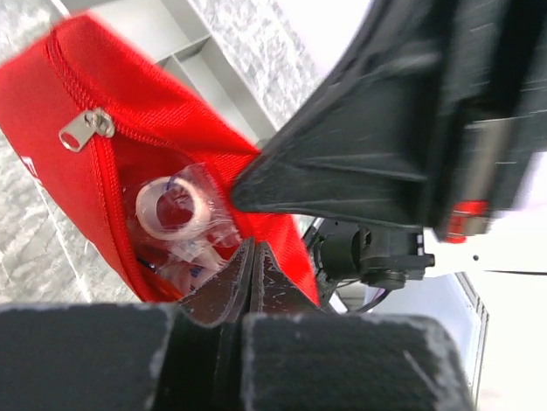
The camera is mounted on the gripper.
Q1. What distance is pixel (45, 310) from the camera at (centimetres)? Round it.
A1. approx. 3 cm

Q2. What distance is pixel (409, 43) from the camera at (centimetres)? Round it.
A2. approx. 10 cm

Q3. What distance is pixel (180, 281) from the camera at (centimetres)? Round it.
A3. approx. 17 cm

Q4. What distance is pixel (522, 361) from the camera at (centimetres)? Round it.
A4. approx. 78 cm

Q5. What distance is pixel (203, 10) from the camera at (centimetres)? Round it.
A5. approx. 43 cm

